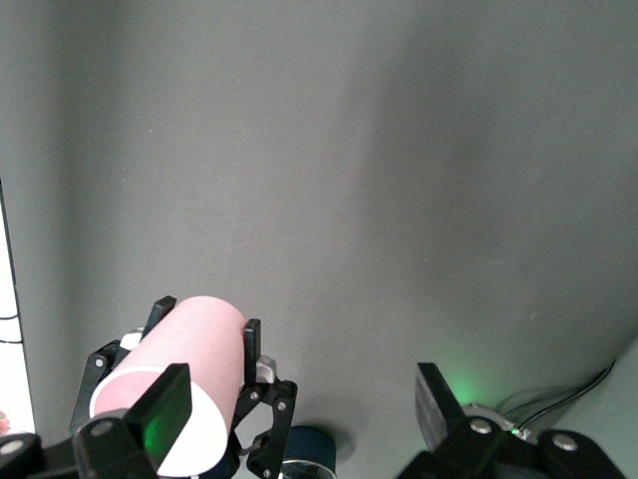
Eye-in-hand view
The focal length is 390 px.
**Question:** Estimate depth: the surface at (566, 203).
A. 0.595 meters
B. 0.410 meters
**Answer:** A.

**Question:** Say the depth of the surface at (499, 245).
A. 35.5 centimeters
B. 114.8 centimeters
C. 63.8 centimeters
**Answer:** C.

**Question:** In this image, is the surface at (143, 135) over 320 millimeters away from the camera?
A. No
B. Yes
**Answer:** B.

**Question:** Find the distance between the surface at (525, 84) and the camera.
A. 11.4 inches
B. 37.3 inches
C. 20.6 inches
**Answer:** C.

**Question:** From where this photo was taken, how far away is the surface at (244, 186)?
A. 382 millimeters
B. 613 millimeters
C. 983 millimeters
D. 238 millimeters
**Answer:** B.

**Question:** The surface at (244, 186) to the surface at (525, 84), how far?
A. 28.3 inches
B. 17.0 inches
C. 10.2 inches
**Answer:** B.

